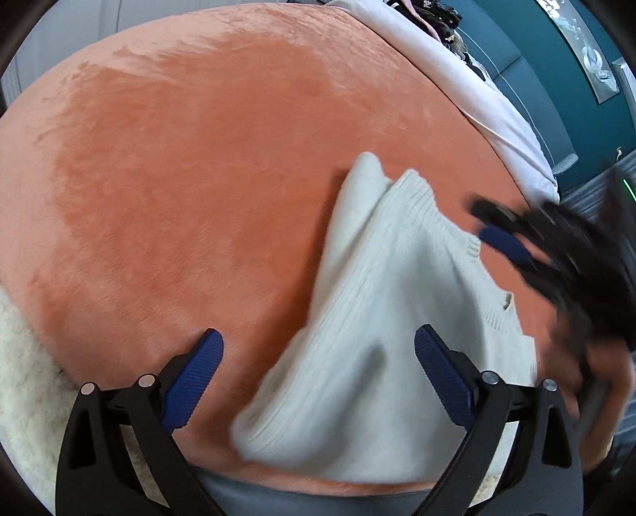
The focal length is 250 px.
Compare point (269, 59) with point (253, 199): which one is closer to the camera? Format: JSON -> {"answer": "point (253, 199)"}
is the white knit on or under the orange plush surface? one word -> on
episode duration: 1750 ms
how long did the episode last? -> The episode lasted 1750 ms.
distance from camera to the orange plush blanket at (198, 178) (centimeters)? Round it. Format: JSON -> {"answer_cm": 13}
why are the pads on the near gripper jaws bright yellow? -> they're not yellow, they're dark blue
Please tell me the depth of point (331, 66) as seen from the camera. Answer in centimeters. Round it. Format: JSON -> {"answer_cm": 27}
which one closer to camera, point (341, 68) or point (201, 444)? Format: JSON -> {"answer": "point (201, 444)"}
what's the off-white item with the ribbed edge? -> a knitted garment
